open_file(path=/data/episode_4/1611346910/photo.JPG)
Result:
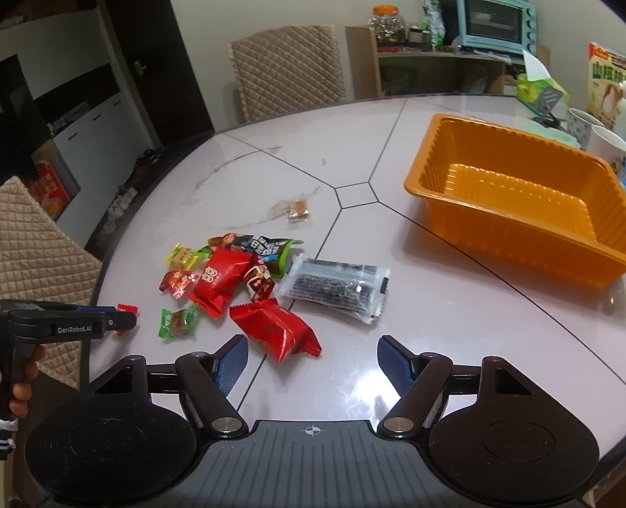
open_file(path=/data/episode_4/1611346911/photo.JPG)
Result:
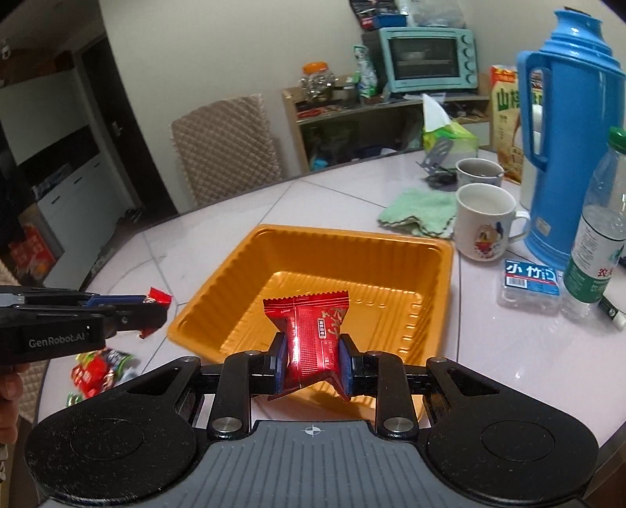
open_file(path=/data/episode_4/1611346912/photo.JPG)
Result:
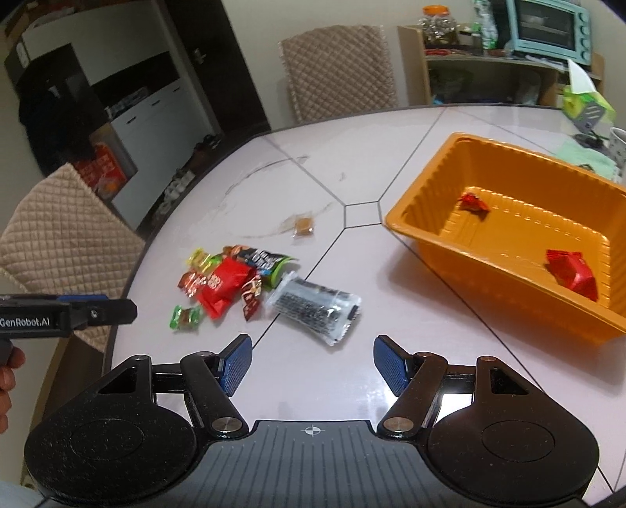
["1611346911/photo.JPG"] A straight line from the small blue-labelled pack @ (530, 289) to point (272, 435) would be three hundred thirty-five millimetres long.
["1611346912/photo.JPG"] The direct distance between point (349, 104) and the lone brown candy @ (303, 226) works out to nine hundred seventy millimetres.
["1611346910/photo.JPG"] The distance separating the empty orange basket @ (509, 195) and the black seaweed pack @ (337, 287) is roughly two hundred fifty-nine millimetres.
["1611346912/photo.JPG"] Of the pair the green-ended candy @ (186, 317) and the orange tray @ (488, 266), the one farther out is the green-ended candy.
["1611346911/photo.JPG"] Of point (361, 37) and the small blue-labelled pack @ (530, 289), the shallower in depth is the small blue-labelled pack @ (530, 289).
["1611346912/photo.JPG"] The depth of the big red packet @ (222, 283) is three hundred seven millimetres.
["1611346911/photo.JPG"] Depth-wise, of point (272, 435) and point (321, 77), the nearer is point (272, 435).
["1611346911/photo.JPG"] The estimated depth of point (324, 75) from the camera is one thousand forty-four millimetres.
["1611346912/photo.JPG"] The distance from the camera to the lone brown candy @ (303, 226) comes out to three hundred fifty-four millimetres.
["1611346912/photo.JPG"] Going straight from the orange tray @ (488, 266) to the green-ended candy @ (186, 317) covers three hundred millimetres.
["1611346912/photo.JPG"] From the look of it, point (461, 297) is two hundred forty-nine millimetres from the camera.
